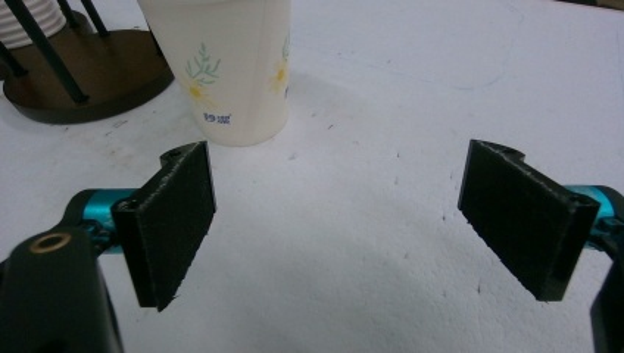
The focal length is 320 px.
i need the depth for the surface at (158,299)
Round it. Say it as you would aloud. Seven centimetres
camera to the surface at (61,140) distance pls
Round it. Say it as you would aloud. Eighteen centimetres
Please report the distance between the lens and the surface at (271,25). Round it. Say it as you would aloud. Fourteen centimetres
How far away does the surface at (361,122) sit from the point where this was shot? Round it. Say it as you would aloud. Nineteen centimetres
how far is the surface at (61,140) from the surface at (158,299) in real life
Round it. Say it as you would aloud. Sixteen centimetres
